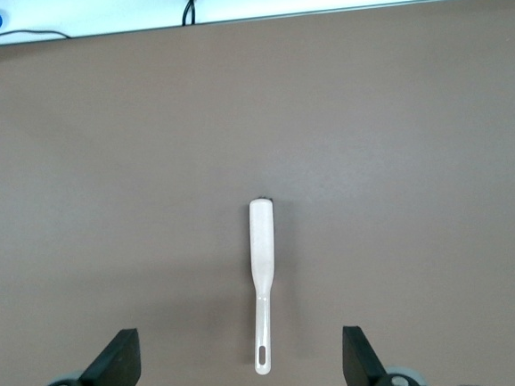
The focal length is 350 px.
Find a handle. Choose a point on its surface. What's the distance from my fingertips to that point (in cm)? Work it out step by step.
Where the fingertips would meet: pixel (241, 332), depth ≈ 16.4 cm
Handle: pixel (263, 364), depth ≈ 56.7 cm
Forward = object depth − fingertip depth = 56.7 − 16.4 = 40.3 cm
Right of the fingertips ≈ 0.9 cm
Down from the fingertips ≈ 19.9 cm
Straight-line distance = √(forward² + right² + down²) = √(40.3² + 0.9² + 19.9²) = 45.0 cm
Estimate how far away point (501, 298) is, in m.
0.60
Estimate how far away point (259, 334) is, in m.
0.57
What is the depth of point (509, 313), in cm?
59.6
